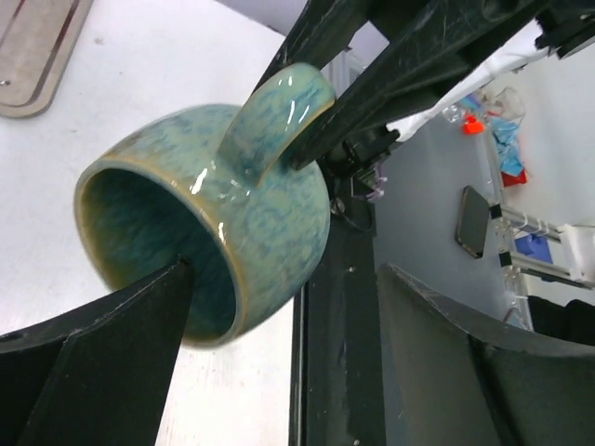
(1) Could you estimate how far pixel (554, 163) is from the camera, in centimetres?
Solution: about 212.6 cm
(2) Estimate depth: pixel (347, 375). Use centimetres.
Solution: about 51.6 cm
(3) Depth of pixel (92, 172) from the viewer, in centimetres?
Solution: about 13.3 cm
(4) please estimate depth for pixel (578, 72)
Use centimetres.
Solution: about 210.2 cm
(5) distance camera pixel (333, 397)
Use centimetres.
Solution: about 49.5 cm
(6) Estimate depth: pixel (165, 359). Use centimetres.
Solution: about 11.8 cm
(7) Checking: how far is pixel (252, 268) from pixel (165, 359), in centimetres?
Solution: about 4.1 cm
